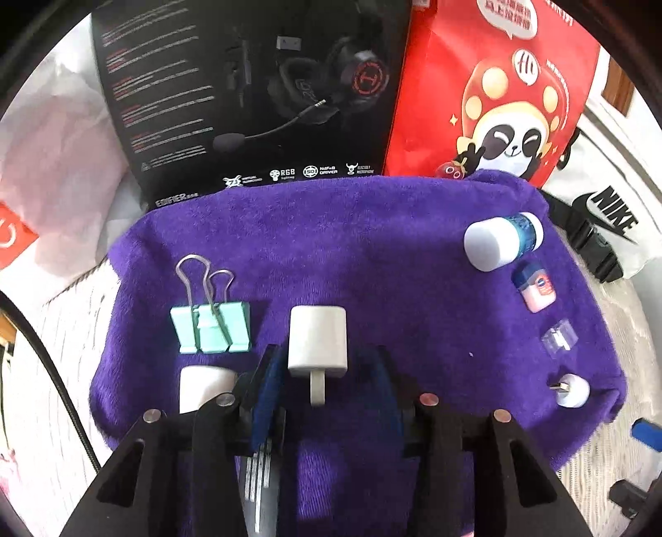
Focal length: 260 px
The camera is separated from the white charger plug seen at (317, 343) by eleven centimetres.
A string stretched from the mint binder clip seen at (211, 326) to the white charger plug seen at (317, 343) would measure six centimetres.
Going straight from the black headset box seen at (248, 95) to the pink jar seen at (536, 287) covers twenty-four centimetres.
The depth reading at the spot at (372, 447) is eleven centimetres.
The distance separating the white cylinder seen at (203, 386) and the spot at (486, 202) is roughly twenty-three centimetres.
